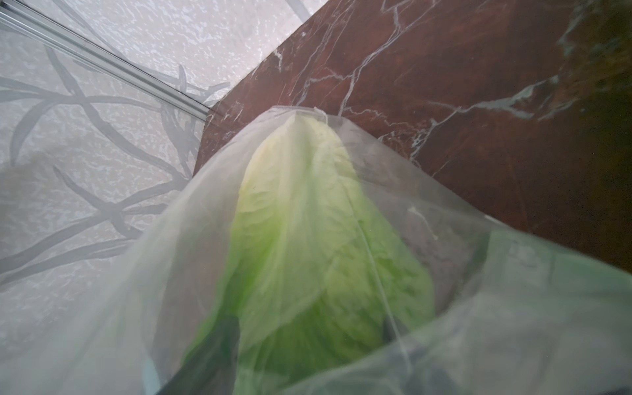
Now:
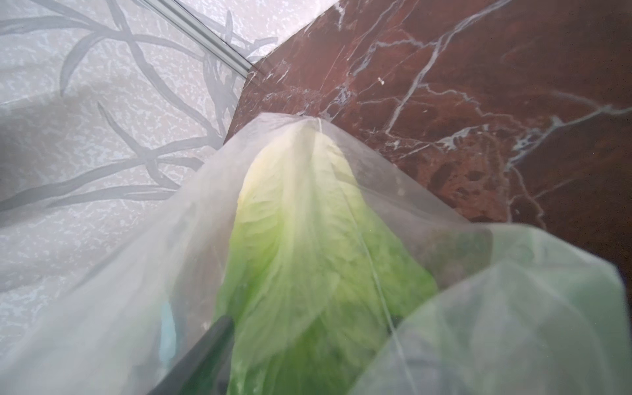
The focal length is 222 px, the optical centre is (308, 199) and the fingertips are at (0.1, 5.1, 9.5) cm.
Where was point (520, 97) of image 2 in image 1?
[410, 108]
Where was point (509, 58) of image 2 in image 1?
[399, 82]
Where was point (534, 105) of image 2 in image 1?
[419, 113]
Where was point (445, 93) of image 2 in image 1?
[363, 112]
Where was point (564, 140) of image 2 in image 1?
[440, 134]
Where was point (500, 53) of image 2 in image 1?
[393, 78]
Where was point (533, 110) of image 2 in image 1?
[419, 117]
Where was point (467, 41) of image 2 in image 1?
[371, 72]
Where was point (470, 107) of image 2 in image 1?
[381, 120]
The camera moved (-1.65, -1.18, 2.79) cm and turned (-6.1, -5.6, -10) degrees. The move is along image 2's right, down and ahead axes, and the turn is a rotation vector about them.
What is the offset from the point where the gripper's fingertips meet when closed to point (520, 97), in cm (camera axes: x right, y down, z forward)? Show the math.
Same point in image 1: (410, 108)
Lens distortion: small
Without the rotation = (410, 108) rotated by (6.1, 5.6, 10) degrees = (462, 97)
Disparity in x = 462 - 520 = -58 px
Pixels from centre = 462 - 308 = 154 px
Depth = (focal length · move right - pixels from centre · move ahead) / disparity = (222 · (-1.65) - 154 · 2.79) / (-58) = (-366.3 - 429.66) / (-58) = -795.96 / (-58) = 13.7 cm
Right of the camera ≈ 13.1 cm
Down from the camera ≈ -5.9 cm
Offset = (right, down, depth) - fingertips = (13.1, -5.9, 13.7) - (0.1, 5.1, 9.5) = (13.0, -11.0, 4.2) cm
Between the fingers? no
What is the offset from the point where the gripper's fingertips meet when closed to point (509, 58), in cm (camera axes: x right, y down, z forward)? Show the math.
Same point in image 1: (399, 82)
Lens distortion: small
Without the rotation = (399, 82) rotated by (6.1, 5.6, 10) degrees = (456, 65)
Disparity in x = 456 - 509 = -53 px
Pixels from centre = 456 - 308 = 148 px
Depth = (focal length · move right - pixels from centre · move ahead) / disparity = (222 · (-1.65) - 148 · 2.79) / (-53) = (-366.3 - 412.92) / (-53) = -779.22 / (-53) = 14.7 cm
Right of the camera ≈ 13.3 cm
Down from the camera ≈ -8.7 cm
Offset = (right, down, depth) - fingertips = (13.3, -8.7, 14.7) - (0.1, 5.1, 9.5) = (13.2, -13.8, 5.2) cm
Between the fingers? no
